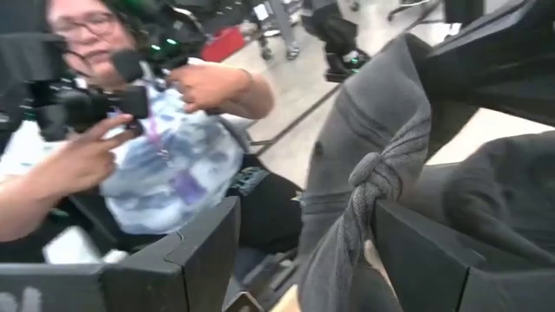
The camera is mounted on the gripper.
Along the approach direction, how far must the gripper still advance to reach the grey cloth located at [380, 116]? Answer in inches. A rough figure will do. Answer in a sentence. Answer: The grey cloth located at [380, 116] lies ahead of the gripper tips, along the gripper axis, by 1 inch.
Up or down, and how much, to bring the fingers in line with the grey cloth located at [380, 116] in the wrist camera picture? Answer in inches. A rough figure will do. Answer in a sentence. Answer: Relative to where the jaws point in the wrist view, the grey cloth located at [380, 116] is 1 inch up.
